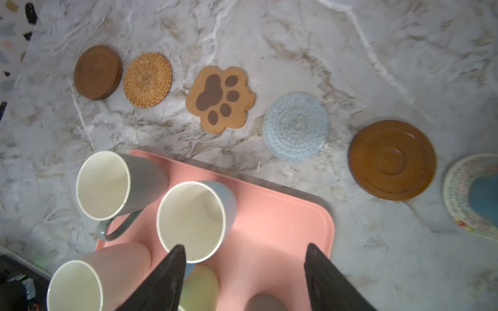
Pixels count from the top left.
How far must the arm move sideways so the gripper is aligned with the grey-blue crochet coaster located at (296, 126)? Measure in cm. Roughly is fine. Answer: 9 right
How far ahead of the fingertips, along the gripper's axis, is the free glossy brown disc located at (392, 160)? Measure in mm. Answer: 158
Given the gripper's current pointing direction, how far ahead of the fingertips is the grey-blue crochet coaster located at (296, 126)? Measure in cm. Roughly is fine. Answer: 21
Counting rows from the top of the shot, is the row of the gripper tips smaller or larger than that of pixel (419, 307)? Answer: smaller
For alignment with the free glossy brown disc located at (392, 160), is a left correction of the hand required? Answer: no
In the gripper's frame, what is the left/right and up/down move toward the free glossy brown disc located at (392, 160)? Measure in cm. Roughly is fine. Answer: 21 right; 3 down
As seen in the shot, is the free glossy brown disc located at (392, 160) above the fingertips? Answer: yes
